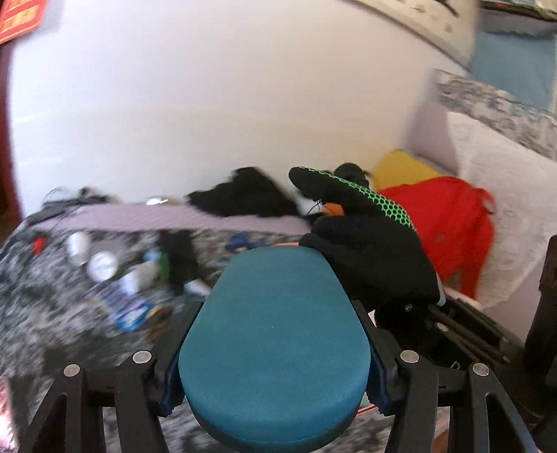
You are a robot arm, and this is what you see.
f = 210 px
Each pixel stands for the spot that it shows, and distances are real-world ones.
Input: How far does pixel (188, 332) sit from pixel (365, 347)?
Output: Just about 68mm.
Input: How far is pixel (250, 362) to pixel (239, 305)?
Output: ~30mm
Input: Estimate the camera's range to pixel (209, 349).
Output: It's roughly 67mm from the lens.
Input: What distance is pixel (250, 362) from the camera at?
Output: Somewhere near 62mm.
